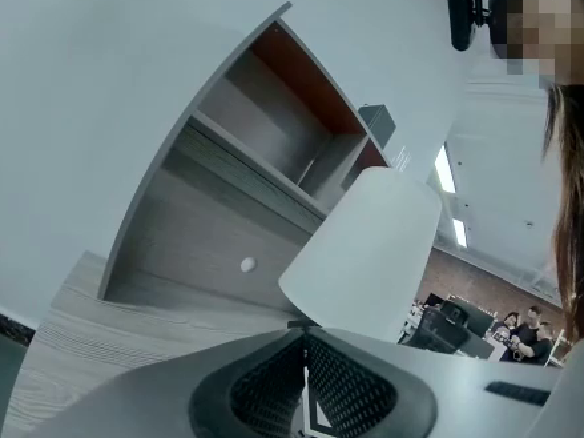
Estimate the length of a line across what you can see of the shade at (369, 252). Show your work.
Real span ≈ 12.0 cm
Edge pixels: (317, 231), (422, 275)
Apparent span = √((422 - 317)² + (275 - 231)²) = 114 px
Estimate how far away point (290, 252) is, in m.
0.598
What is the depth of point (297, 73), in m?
0.342
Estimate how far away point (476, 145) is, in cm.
183.7
